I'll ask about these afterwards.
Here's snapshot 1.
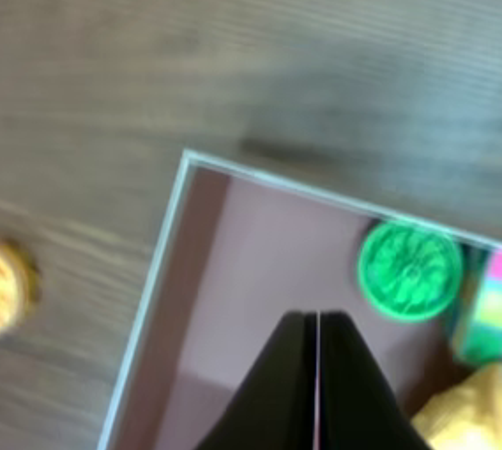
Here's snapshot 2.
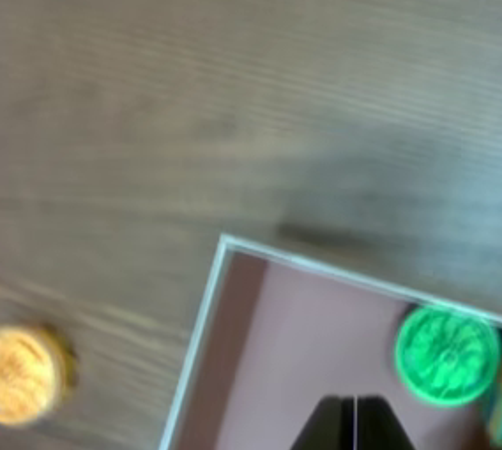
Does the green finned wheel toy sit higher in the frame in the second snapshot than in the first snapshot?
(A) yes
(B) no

(B)

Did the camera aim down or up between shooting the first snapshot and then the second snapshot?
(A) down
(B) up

(B)

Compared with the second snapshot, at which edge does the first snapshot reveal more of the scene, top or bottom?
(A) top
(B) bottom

(B)

